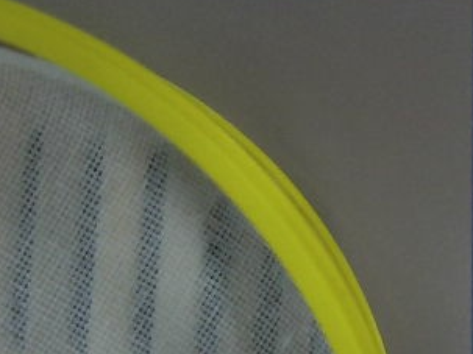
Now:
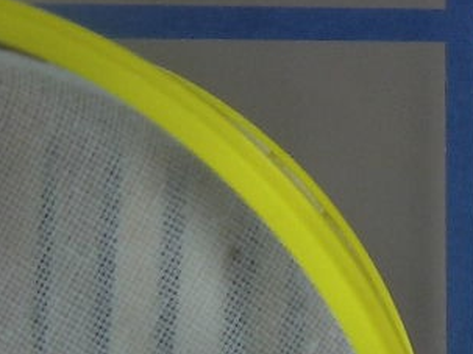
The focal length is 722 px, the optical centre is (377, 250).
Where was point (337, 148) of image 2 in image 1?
[344, 121]
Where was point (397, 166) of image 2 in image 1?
[415, 142]
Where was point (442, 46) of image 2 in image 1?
out of view
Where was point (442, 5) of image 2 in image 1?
out of view
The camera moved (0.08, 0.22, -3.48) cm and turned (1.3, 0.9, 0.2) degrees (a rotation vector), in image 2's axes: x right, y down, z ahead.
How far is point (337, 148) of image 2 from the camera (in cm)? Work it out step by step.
Same point in image 1: (344, 121)
Lens distortion: small
Corrected for the turn = (344, 121) rotated by (-1.3, -0.9, -0.2) degrees = (332, 138)
Shift in y = 138 − 148 = -10 px
Pixels from centre = 138 − 250 = -112 px
Depth = (focal length × move down − pixels from centre × move ahead) ÷ shift = (722 × 0.22 − (-112) × (-3.48)) ÷ (-10) = (158.84 − 389.76) ÷ (-10) = -230.92 ÷ (-10) = 23.1 cm
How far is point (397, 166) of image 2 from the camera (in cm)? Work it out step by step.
Same point in image 1: (415, 142)
Lens distortion: small
Corrected for the turn = (415, 142) rotated by (-1.3, -0.9, -0.2) degrees = (403, 159)
Shift in y = 159 − 166 = -7 px, too small to triangulate
Estimated depth ≈ 22.4 cm
